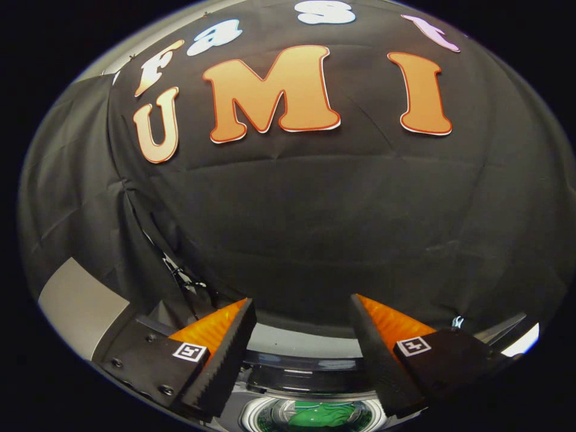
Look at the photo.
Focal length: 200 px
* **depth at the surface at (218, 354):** 6.8 cm.
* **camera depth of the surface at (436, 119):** 34.7 cm.
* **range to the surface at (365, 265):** 64.6 cm.
